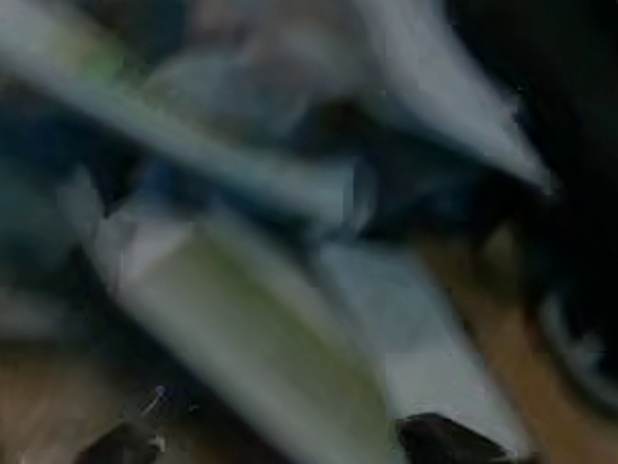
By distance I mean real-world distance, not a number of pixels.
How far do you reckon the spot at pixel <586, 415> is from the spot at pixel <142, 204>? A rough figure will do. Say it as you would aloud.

Nineteen centimetres.

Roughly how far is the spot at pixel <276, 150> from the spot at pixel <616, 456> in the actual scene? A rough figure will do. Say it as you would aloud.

Seventeen centimetres.

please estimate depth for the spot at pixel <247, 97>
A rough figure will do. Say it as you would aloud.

Twenty-seven centimetres.

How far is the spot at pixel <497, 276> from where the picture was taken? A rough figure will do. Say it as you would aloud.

Thirty-six centimetres.

